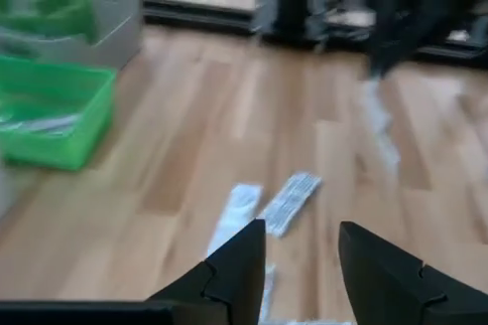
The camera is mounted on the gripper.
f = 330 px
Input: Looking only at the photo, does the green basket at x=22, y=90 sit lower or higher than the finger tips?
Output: higher
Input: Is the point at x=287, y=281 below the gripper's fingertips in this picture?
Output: yes
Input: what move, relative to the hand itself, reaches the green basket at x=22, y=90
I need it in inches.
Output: left by 11.7, up by 1.2, forward by 11.2
